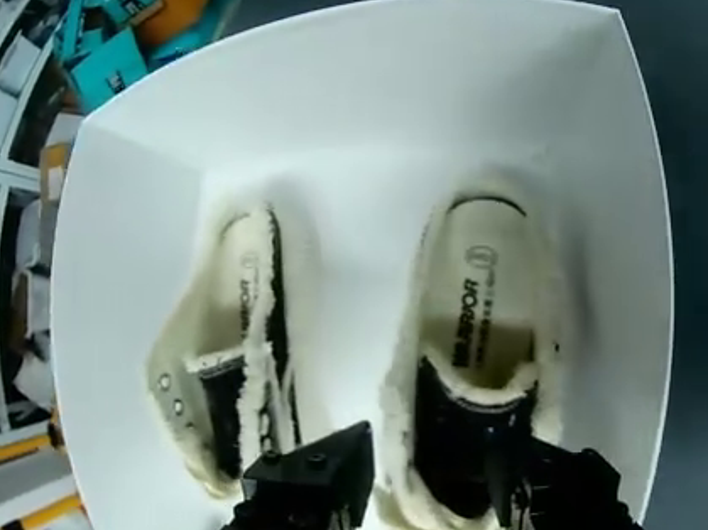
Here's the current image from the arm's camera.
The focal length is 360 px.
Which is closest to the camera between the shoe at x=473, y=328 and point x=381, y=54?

point x=381, y=54

